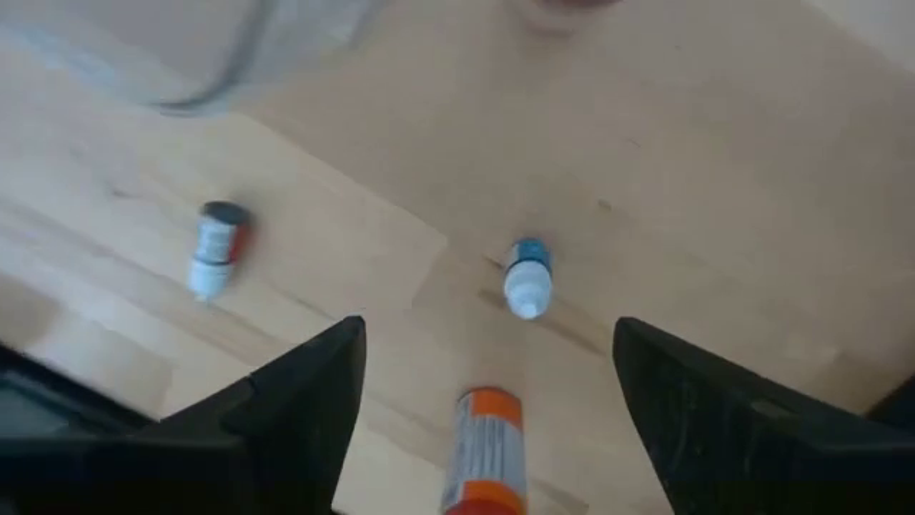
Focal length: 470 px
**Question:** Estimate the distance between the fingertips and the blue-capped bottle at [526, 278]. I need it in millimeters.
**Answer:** 70

